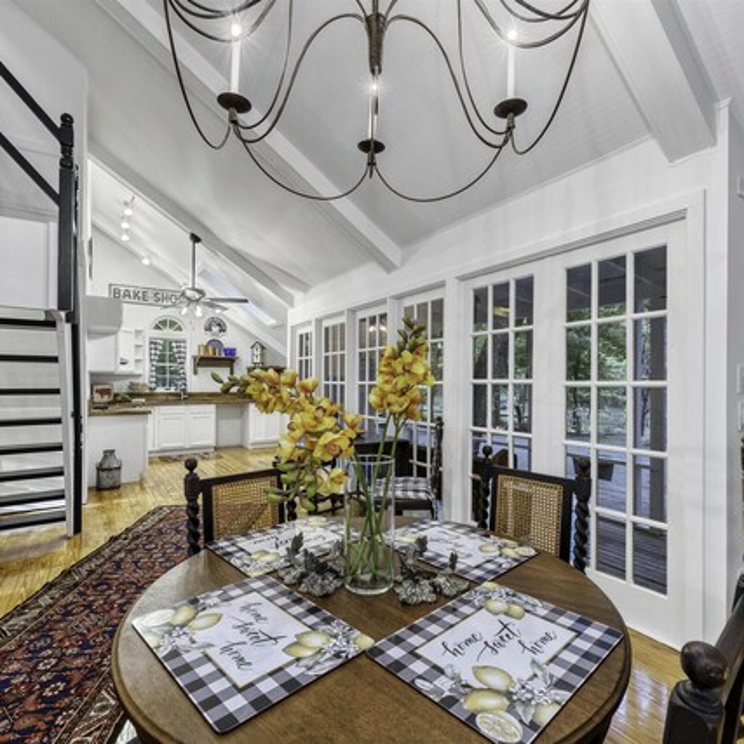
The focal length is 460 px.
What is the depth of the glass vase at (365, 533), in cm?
114.1
